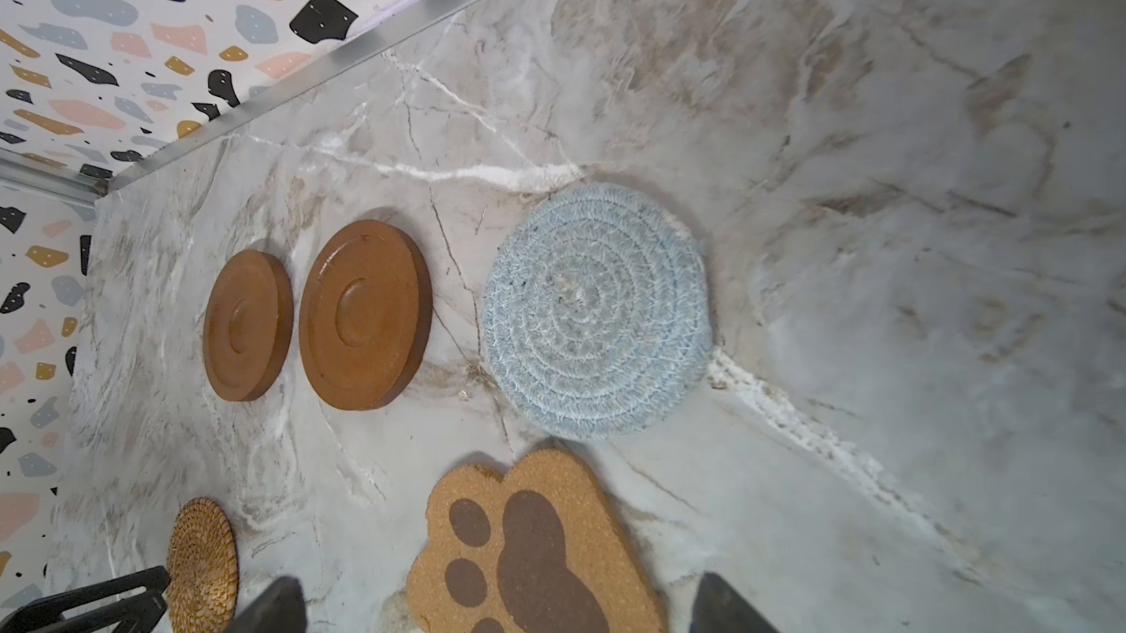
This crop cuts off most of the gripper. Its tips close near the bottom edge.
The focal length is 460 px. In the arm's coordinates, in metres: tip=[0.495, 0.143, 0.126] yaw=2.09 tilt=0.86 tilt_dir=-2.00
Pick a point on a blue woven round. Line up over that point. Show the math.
Blue woven round: pixel (596, 320)
Where the gripper would land: (651, 526)
Offset right in the picture ≈ -0.015 m
Offset up in the picture ≈ 0.077 m
Picture right, in the arm's axes = (cos(yaw), sin(yaw)) = (cos(2.09), sin(2.09)) = (-0.496, 0.868)
Picture up, in the arm's axes = (-sin(yaw), cos(yaw)) = (-0.868, -0.496)
Move = offset right · picture right + offset up · picture up = -0.015 · (-0.496, 0.868) + 0.077 · (-0.868, -0.496) = (-0.059, -0.051) m
Target = tip + move = (0.495, 0.143) + (-0.059, -0.051) = (0.436, 0.092) m
Distance to move = √((-0.059)² + (-0.051)²) = 0.078 m
Lined up before the move (within 0.02 m)? 0.078 ≥ 0.02, so no
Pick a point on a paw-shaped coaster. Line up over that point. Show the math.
Paw-shaped coaster: pixel (532, 599)
Where the gripper would land: (651, 526)
Offset right in the picture ≈ -0.051 m
Offset up in the picture ≈ -0.033 m
Picture right, in the arm's axes = (cos(yaw), sin(yaw)) = (cos(2.09), sin(2.09)) = (-0.496, 0.868)
Picture up, in the arm's axes = (-sin(yaw), cos(yaw)) = (-0.868, -0.496)
Move = offset right · picture right + offset up · picture up = -0.051 · (-0.496, 0.868) + (-0.033) · (-0.868, -0.496) = (0.054, -0.028) m
Target = tip + move = (0.495, 0.143) + (0.054, -0.028) = (0.549, 0.115) m
Distance to move = √(0.054² + (-0.028)²) = 0.061 m
Lined up before the move (within 0.02 m)? 0.061 ≥ 0.02, so no
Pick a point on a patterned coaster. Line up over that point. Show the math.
Patterned coaster: pixel (201, 550)
Where the gripper would land: (651, 526)
Offset right in the picture ≈ -0.342 m
Offset up in the picture ≈ -0.050 m
Picture right, in the arm's axes = (cos(yaw), sin(yaw)) = (cos(2.09), sin(2.09)) = (-0.496, 0.868)
Picture up, in the arm's axes = (-sin(yaw), cos(yaw)) = (-0.868, -0.496)
Move = offset right · picture right + offset up · picture up = -0.342 · (-0.496, 0.868) + (-0.050) · (-0.868, -0.496) = (0.213, -0.272) m
Target = tip + move = (0.495, 0.143) + (0.213, -0.272) = (0.708, -0.129) m
Distance to move = √(0.213² + (-0.272)²) = 0.345 m
Lined up before the move (within 0.02 m)? 0.345 ≥ 0.02, so no
